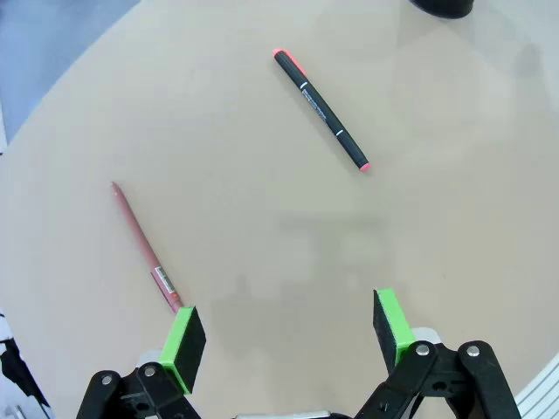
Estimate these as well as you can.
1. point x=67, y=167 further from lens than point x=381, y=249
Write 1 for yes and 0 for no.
1
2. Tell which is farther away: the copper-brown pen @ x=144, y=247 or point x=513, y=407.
The farther one is the copper-brown pen @ x=144, y=247.
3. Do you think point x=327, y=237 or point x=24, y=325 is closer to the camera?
Point x=327, y=237, it seems.
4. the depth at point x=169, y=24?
The depth is 30.0 centimetres.
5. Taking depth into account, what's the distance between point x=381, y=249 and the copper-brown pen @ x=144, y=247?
Estimated: 20.5 centimetres.
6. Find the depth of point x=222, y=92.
It's about 27.7 centimetres away.
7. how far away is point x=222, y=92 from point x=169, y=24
12.8 centimetres or so.
